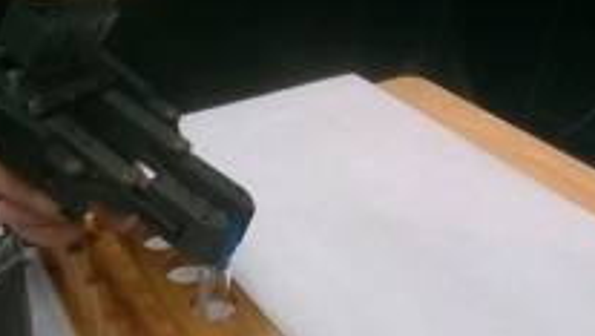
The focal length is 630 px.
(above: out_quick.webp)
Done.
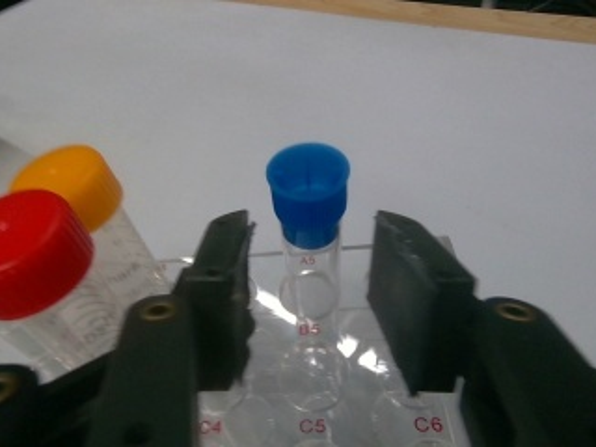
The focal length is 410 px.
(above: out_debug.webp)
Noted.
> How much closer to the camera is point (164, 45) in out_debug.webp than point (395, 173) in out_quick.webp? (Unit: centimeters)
13.8
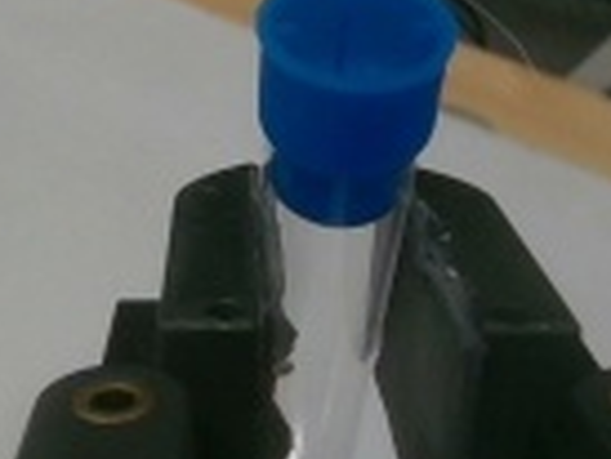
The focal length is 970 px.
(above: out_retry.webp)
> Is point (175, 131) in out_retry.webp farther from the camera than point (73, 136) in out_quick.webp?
Yes.
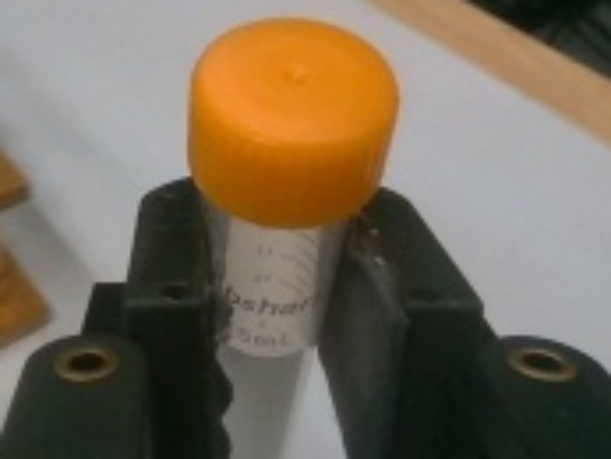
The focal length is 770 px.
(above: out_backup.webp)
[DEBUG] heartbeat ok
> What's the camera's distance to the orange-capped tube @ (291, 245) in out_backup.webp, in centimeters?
7.3
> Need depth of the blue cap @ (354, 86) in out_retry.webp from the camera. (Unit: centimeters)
6.4
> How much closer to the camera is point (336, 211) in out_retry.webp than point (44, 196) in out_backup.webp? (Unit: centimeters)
31.5
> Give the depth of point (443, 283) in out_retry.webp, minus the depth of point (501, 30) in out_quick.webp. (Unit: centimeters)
-158.7
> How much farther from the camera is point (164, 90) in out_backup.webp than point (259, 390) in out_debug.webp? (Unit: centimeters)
30.1
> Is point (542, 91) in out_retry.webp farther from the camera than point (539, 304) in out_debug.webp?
Yes.
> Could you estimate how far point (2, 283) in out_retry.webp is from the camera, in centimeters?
38.5
